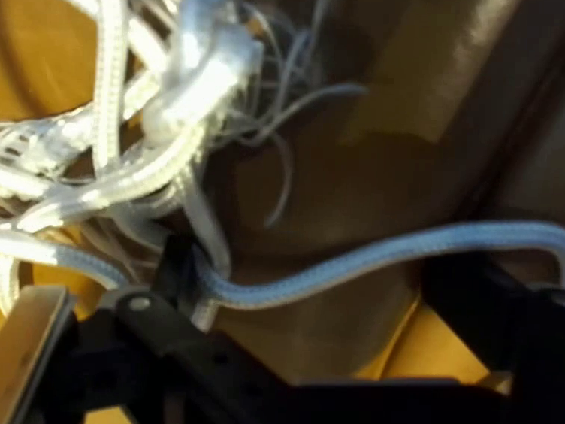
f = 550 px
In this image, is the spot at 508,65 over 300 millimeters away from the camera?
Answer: no
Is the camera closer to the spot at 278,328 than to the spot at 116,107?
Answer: no
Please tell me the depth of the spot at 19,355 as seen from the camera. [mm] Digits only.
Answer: 92
